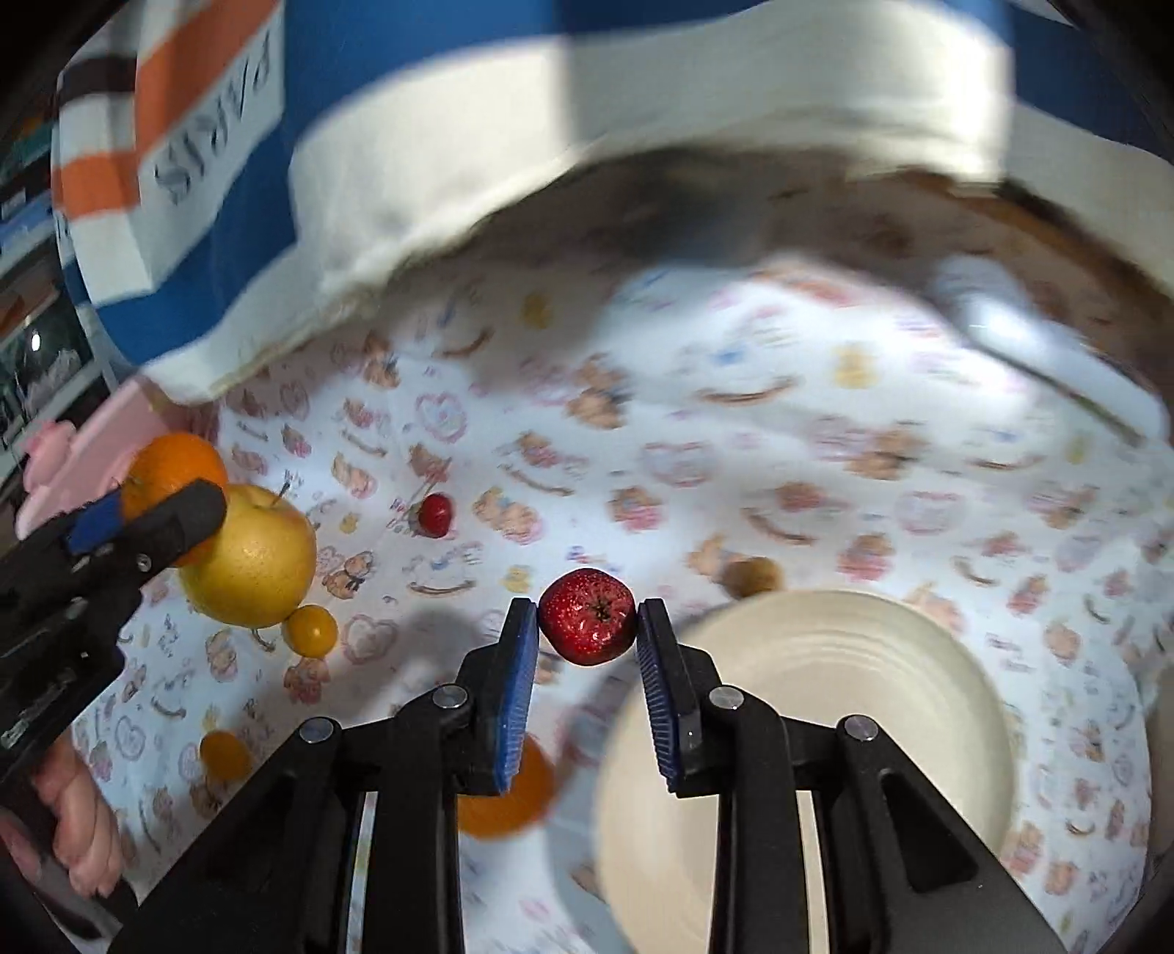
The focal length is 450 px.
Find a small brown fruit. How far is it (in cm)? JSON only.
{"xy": [750, 574], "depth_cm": 21.5}
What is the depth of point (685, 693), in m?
0.080
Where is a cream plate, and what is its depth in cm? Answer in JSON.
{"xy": [856, 673], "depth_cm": 16.5}
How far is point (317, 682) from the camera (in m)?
0.194
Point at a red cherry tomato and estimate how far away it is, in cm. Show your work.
Location: (435, 514)
Endpoints: (435, 493), (435, 538)
Size in the image = 538 - 493 = 45 px
Real size ≈ 2.7 cm
Distance from the camera = focal length * real size / size in the image = 450 * 2.7 / 45 = 27.0 cm
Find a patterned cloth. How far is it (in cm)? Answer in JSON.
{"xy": [734, 456], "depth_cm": 19.3}
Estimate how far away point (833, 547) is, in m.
0.212
